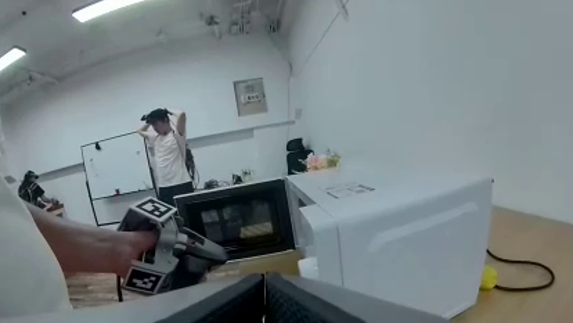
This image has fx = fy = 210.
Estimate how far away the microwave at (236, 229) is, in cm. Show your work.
Physical span: about 22.7 cm
Edges: (229, 187), (241, 258)
Span in pixels = sqrt((241 - 229)^2 + (258 - 187)^2) = 72 px
Depth = focal length * physical span / span in pixels = 210 * 22.7 / 72 = 66.2 cm
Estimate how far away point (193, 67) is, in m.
2.866
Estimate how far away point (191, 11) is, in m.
2.336
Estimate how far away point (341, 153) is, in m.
2.021
